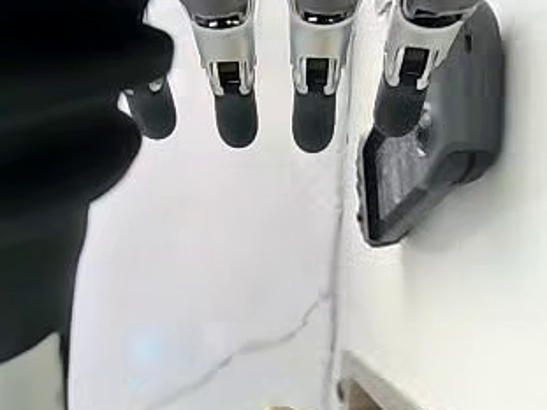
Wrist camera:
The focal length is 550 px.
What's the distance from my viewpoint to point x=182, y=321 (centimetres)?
It's 72.4 centimetres away.
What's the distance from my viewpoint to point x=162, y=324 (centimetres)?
It's 72.2 centimetres away.
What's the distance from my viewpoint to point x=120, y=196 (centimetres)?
It's 73.7 centimetres away.
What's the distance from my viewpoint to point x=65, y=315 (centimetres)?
It's 7.1 centimetres away.
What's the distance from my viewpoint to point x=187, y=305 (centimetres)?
It's 72.6 centimetres away.
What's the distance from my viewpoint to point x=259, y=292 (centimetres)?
It's 73.2 centimetres away.
